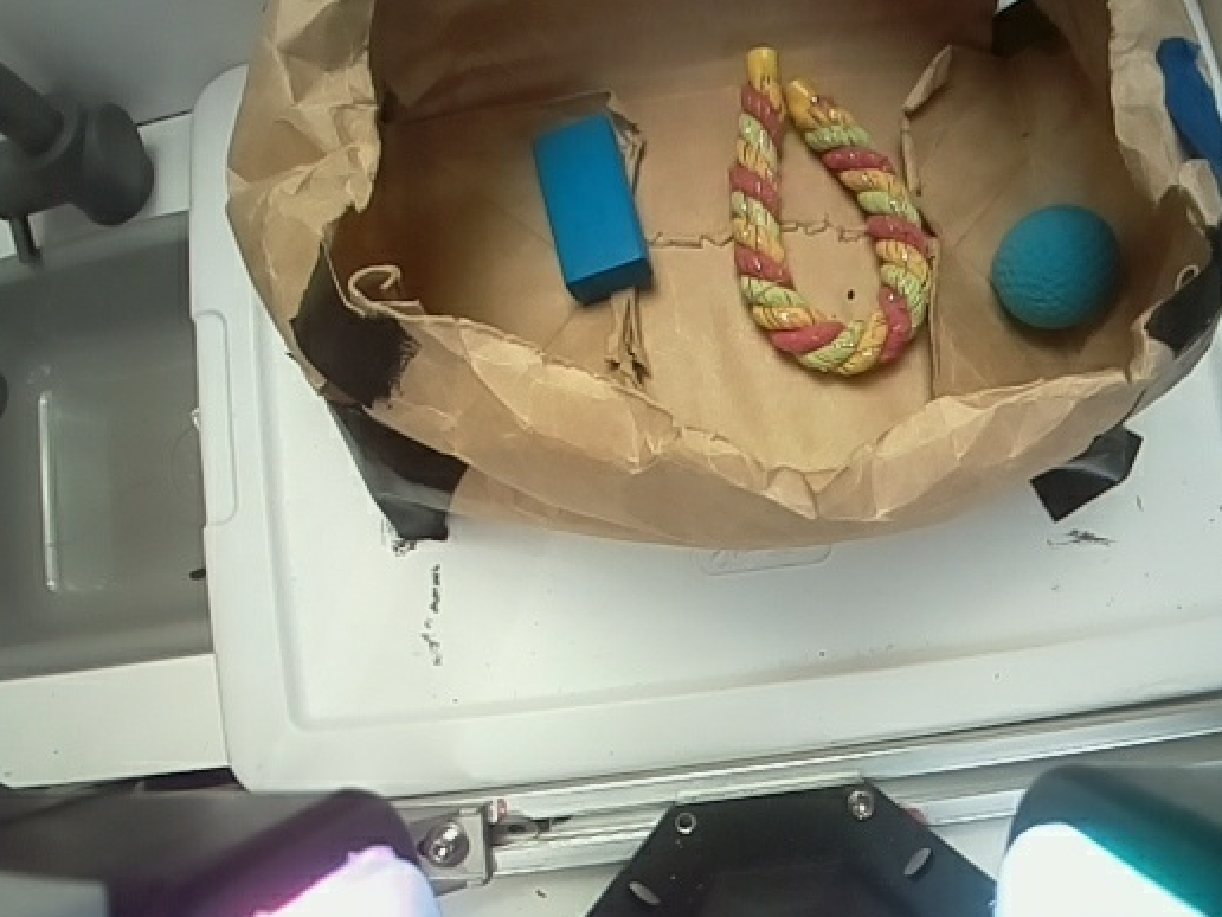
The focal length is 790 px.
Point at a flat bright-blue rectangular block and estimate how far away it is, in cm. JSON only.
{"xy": [590, 204], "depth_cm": 26.7}
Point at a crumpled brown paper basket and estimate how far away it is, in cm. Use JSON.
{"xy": [680, 446], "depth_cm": 15.6}
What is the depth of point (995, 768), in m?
0.267
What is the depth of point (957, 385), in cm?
26.9
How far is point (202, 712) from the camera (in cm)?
30.1
